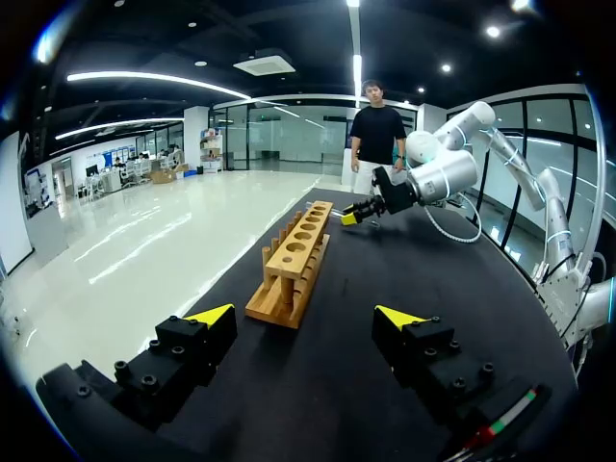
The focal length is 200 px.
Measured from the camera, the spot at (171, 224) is 2.490 meters away.
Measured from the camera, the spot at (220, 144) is 5.249 meters away.
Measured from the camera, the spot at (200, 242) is 2.106 meters away.
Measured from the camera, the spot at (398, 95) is 3.728 meters away.
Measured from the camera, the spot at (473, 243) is 0.467 meters away.
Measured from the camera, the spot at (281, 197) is 3.506 meters away.
